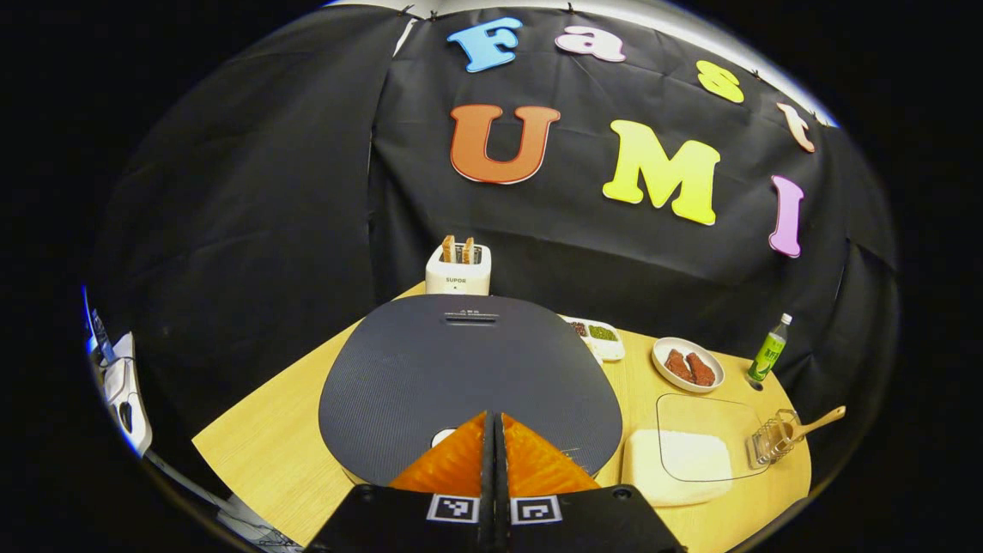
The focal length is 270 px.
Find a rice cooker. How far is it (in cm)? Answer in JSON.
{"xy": [471, 379], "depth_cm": 18.0}
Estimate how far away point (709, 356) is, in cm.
50.4
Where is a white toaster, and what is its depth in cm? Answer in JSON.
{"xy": [458, 267], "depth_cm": 48.5}
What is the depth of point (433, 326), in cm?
22.5
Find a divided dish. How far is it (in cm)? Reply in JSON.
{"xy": [594, 334], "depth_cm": 59.2}
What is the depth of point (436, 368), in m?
0.184
